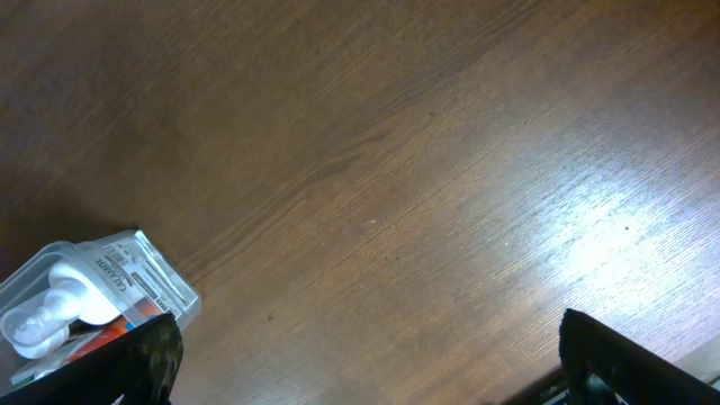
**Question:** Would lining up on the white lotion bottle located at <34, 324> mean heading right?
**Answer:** No.

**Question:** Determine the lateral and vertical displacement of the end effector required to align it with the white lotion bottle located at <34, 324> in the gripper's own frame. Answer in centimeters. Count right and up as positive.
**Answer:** -23.5, -11.9

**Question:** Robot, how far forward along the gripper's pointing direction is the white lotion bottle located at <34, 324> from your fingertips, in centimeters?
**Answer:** 12.8

